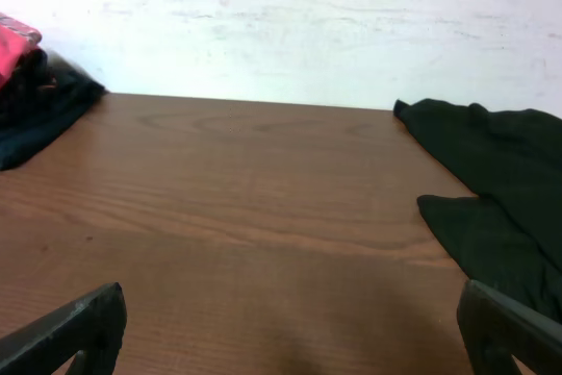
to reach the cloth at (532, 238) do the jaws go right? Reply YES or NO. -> YES.
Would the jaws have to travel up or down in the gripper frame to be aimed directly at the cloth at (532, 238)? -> Down.
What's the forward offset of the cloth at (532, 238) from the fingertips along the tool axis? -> Approx. 19.6cm.
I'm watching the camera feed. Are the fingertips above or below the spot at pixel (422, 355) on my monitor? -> Above.
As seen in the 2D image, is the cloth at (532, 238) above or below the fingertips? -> Above.
